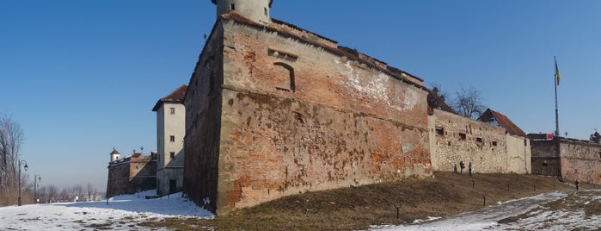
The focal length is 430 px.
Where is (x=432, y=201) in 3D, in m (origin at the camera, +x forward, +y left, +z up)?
(18.47, -5.66, -3.68)

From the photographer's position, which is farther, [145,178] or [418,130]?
[145,178]

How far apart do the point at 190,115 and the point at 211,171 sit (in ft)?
30.1

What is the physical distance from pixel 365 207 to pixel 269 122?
15.2ft

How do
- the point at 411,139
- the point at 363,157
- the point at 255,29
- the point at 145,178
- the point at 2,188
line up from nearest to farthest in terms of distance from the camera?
the point at 255,29
the point at 363,157
the point at 411,139
the point at 2,188
the point at 145,178

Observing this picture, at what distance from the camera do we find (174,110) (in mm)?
39281

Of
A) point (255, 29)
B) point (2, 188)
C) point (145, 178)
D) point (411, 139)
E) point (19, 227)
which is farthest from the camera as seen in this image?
point (145, 178)

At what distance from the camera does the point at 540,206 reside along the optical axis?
58.8 ft

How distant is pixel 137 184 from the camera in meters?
45.6

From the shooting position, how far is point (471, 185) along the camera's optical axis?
2402cm

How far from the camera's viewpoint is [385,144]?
829 inches

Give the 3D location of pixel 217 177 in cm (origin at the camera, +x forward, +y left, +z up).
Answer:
(1381, 266, -201)

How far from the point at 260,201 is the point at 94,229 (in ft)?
17.3

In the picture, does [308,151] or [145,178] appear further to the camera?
[145,178]

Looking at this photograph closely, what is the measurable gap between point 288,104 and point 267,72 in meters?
1.45

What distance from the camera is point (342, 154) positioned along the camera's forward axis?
1831 centimetres

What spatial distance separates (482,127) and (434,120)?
22.9 feet

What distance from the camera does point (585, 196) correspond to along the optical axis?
73.7 feet

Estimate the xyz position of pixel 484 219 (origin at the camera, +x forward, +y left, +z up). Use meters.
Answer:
(14.23, -6.10, -3.43)

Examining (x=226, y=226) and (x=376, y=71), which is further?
(x=376, y=71)

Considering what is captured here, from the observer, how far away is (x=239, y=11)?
17672mm

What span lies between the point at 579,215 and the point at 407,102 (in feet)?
34.4

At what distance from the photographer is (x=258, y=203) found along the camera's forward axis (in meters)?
14.5
